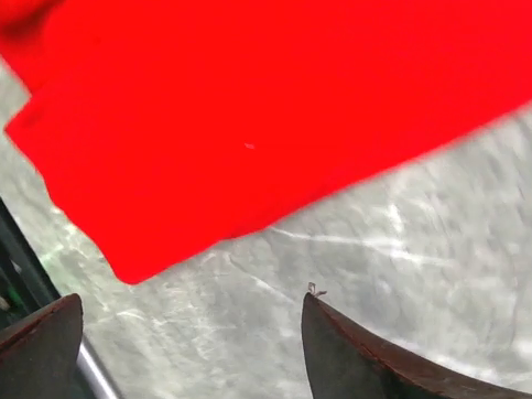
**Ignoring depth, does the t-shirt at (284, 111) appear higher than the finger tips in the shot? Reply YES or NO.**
YES

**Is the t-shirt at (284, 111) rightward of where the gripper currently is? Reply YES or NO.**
YES

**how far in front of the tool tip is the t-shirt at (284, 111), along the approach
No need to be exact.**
approx. 6 cm

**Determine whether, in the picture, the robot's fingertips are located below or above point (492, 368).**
above

